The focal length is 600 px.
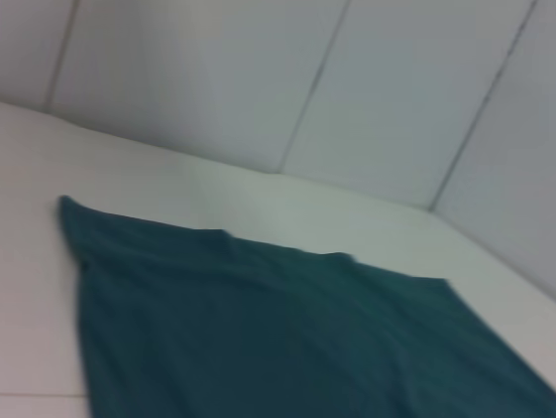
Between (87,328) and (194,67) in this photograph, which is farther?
(194,67)

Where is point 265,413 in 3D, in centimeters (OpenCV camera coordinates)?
(-0.9, 14.2, 42.0)

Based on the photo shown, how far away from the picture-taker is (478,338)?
70.4cm

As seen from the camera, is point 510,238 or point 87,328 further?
point 510,238

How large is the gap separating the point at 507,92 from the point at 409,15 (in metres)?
0.257

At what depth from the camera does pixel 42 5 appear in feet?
2.692

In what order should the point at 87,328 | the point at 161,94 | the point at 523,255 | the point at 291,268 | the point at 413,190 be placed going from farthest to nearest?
the point at 413,190
the point at 523,255
the point at 161,94
the point at 291,268
the point at 87,328

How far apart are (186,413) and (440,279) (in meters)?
0.526

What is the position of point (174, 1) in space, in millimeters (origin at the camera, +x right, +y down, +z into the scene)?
(-149, -300, 885)

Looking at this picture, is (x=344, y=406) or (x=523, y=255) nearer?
(x=344, y=406)

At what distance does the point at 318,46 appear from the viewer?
3.289 ft

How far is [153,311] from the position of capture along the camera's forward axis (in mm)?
480

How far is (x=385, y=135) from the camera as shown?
113.0cm

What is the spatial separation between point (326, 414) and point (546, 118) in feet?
2.701

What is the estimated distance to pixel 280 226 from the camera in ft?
2.643

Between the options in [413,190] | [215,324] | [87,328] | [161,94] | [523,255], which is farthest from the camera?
[413,190]

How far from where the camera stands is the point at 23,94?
2.808 ft

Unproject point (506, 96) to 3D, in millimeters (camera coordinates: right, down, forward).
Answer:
(431, -211, 1148)

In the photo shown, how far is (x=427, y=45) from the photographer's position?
1.087 metres

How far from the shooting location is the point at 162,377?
1.350ft

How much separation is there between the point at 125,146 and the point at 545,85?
2.417 feet

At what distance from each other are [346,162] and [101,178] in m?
0.524

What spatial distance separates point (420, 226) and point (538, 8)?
0.454 m
